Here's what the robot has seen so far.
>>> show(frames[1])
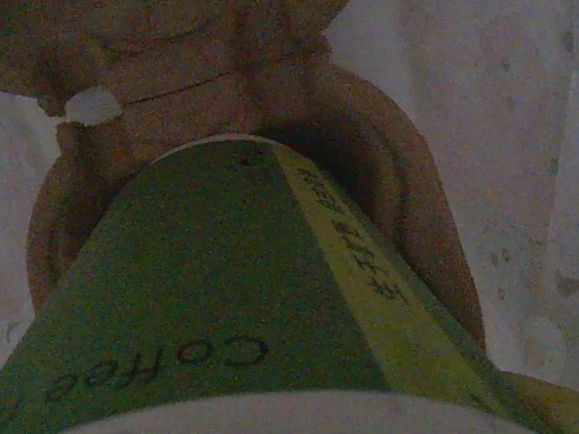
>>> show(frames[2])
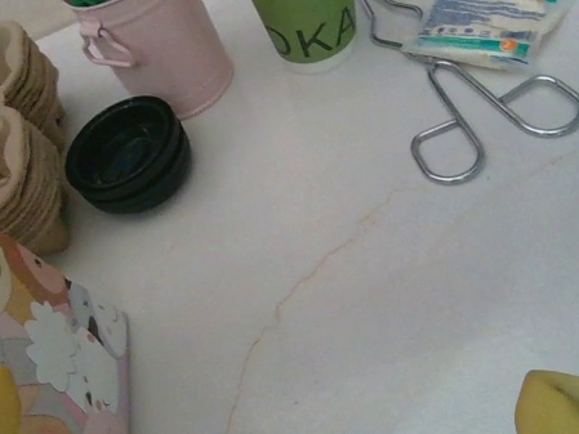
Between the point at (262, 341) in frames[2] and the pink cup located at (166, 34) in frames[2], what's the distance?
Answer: 8.8 inches
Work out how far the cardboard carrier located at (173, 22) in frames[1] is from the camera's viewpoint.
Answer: 5.2 inches
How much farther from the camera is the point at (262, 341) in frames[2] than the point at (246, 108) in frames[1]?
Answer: 6.3 inches
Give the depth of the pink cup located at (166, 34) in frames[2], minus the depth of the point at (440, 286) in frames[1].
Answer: 9.1 inches
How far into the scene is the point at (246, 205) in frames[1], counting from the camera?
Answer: 3.6 inches
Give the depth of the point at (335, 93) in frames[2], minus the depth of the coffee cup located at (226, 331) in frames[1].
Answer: 12.8 inches
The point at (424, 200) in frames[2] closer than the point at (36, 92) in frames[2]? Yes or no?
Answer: yes
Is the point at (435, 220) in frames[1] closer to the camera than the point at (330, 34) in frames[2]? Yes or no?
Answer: yes
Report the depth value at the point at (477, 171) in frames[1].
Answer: 6.2 inches
